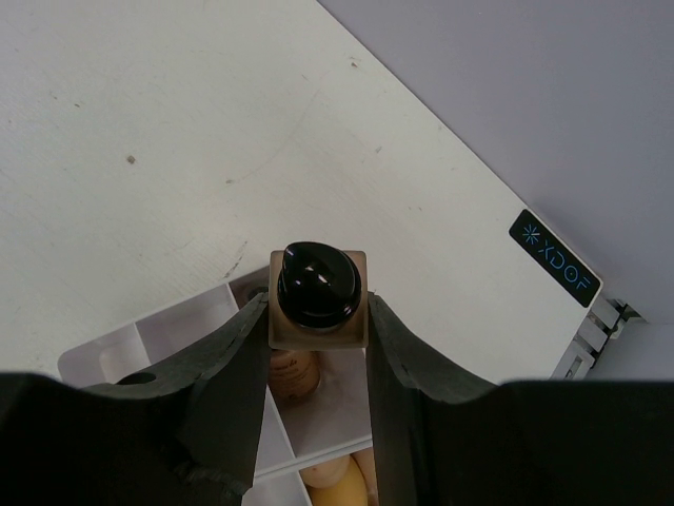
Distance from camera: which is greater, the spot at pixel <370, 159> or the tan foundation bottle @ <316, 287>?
The spot at pixel <370, 159>
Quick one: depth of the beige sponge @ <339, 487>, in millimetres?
269 mm
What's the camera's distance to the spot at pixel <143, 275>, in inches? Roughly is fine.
12 in
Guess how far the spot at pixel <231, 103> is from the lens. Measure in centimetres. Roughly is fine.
34 cm
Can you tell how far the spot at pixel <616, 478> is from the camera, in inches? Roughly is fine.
1 in
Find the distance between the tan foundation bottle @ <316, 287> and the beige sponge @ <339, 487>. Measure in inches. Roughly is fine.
8 in
